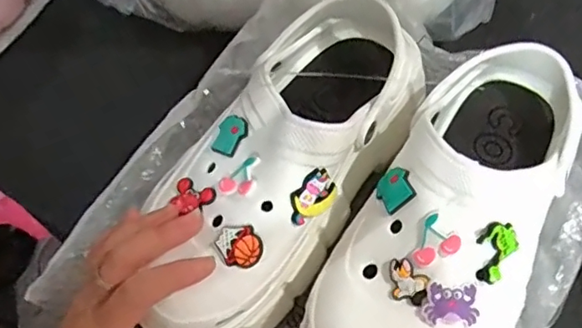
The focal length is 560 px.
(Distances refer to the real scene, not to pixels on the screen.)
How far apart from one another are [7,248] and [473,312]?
1193mm

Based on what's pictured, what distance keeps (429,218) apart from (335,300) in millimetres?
66

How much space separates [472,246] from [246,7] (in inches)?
10.65

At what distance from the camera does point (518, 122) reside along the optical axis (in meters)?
0.360

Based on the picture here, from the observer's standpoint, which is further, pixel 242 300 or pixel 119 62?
pixel 119 62

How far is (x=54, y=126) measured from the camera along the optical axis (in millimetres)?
530

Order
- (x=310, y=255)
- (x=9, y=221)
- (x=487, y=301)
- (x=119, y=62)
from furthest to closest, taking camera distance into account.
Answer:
(x=9, y=221)
(x=119, y=62)
(x=310, y=255)
(x=487, y=301)

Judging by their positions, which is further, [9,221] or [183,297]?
[9,221]

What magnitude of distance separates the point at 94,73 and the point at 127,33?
4.5 centimetres

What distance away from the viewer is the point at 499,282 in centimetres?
28.2

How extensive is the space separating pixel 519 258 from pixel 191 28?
32.2cm

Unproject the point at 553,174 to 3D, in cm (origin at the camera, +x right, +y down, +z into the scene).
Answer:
(15.3, 0.6, 31.3)

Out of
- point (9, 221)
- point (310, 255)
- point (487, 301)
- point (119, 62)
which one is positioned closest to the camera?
point (487, 301)

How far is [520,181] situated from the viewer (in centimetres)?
28.8

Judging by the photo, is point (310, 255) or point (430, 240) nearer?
point (430, 240)

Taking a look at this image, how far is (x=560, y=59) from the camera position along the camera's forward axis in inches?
13.23

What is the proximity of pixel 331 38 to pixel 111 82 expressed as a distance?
0.211m

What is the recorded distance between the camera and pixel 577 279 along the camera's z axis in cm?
35.1

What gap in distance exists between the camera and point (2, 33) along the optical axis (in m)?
0.516

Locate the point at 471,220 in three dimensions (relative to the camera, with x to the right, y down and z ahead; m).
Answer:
(0.093, 0.029, 0.282)

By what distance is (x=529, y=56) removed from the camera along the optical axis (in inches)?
13.65

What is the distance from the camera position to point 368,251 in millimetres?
302

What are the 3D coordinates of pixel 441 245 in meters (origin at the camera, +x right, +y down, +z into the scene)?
(0.078, 0.042, 0.285)
